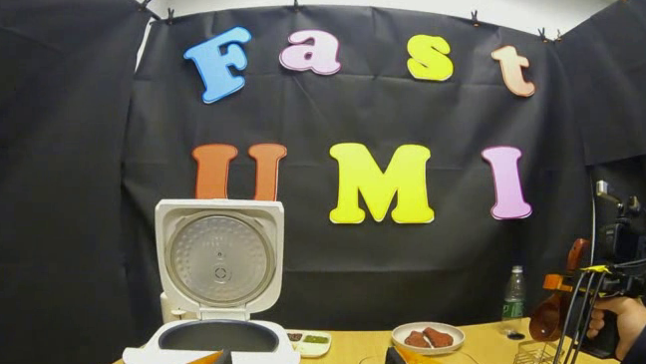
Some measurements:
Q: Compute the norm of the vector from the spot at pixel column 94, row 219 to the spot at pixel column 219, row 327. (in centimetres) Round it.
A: 62
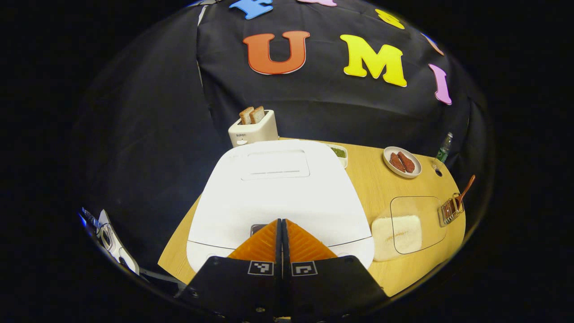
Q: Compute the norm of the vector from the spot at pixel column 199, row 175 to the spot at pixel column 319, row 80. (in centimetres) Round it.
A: 83
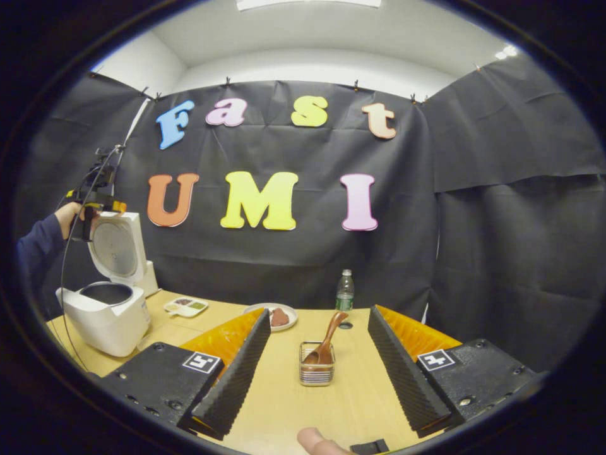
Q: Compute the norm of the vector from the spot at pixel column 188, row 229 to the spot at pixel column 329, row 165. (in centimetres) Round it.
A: 78
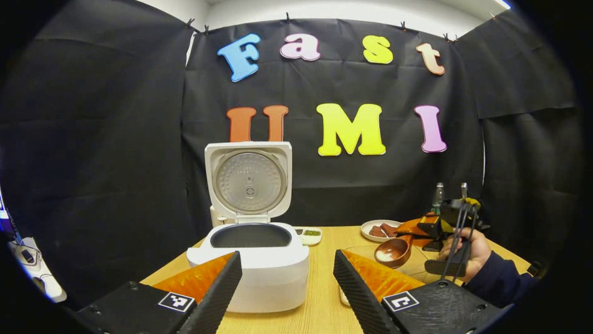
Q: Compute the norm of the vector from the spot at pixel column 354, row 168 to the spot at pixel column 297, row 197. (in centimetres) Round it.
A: 31
